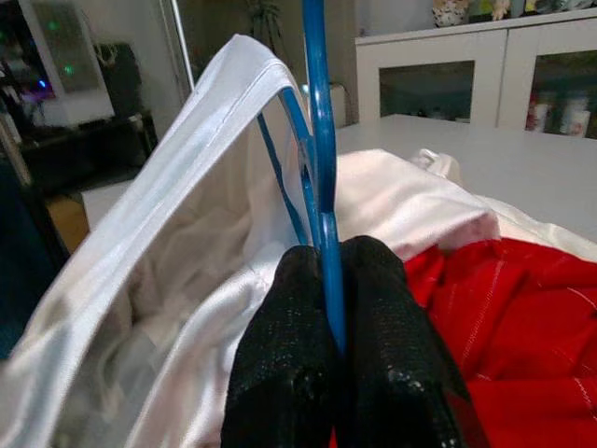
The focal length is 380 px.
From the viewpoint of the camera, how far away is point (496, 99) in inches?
35.66

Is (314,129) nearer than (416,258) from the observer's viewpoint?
Yes

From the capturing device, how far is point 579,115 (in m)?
0.88

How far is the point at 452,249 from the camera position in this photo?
8.72 inches

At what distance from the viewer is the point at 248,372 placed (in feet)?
0.20

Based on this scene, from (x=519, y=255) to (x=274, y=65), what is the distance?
5.88 inches

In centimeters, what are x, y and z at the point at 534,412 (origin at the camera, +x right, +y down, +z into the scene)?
(7.8, 6.3, 12.2)

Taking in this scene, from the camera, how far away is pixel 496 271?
0.18 metres

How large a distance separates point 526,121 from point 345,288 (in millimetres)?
1039

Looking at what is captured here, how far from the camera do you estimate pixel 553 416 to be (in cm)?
12.0

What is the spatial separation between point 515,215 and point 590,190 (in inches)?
7.89

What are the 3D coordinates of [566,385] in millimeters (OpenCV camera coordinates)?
(91, 55, 125)

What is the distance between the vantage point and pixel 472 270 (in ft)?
0.63

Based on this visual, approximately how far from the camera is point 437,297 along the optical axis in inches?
7.46

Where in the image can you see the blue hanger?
(317, 140)

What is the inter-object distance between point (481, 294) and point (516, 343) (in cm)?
2.8

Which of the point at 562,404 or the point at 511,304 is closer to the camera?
the point at 562,404

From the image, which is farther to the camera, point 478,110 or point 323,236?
point 478,110
